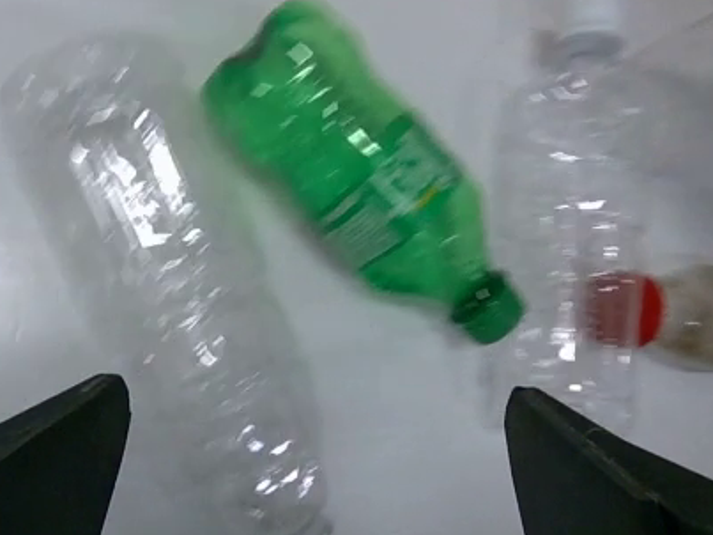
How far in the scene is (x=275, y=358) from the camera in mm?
291

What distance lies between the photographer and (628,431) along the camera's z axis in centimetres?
38.3

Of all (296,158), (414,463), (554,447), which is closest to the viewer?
(554,447)

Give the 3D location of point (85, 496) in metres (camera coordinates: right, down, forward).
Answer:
(-0.050, 0.042, 0.125)

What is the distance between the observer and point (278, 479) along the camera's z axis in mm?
286

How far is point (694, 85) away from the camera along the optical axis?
433 mm

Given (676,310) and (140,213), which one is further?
(676,310)

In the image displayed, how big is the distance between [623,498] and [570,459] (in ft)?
0.07

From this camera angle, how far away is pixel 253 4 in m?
0.30

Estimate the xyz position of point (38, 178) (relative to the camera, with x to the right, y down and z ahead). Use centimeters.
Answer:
(-11.7, -3.3, 25.5)

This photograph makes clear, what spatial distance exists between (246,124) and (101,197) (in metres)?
0.06

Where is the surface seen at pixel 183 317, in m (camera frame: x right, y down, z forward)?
(-0.069, 0.020, 0.274)

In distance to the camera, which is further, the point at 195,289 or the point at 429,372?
the point at 429,372

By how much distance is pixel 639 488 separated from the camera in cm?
8.7

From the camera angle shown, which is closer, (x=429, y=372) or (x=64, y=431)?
(x=64, y=431)

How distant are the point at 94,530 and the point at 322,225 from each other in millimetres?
166

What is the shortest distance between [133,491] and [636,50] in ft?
1.17

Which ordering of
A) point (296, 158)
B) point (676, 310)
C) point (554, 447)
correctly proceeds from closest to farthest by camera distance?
1. point (554, 447)
2. point (296, 158)
3. point (676, 310)

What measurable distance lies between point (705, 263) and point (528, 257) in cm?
14.0

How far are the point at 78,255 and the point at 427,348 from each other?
0.521ft

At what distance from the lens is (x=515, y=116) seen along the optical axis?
36.4cm

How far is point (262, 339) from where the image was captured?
289mm

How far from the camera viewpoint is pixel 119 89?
0.27 m
